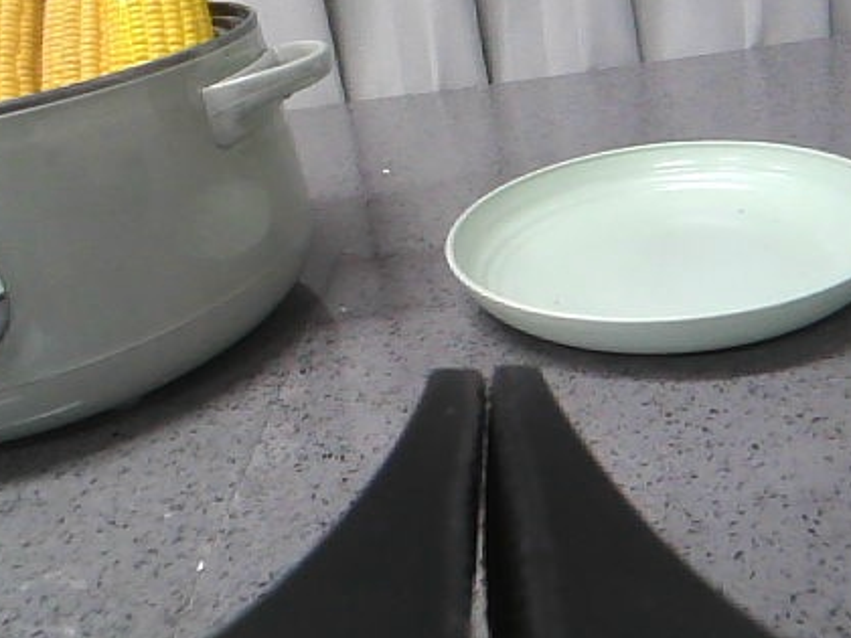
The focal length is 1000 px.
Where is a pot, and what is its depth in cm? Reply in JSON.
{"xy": [57, 248], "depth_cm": 35.6}
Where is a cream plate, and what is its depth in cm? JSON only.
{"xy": [671, 248], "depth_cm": 46.3}
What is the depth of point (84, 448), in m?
0.389
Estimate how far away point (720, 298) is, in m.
0.412
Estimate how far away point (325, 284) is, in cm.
50.2
